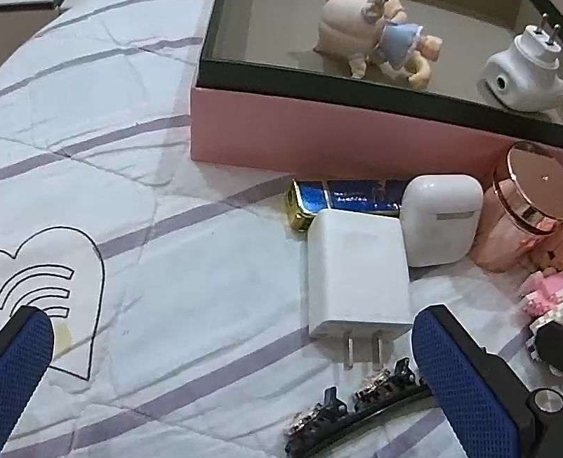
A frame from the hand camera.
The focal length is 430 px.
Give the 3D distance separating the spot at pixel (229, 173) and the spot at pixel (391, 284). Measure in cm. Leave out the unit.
9.3
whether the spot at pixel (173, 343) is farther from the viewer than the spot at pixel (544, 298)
no
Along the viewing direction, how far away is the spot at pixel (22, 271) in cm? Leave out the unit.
15.8
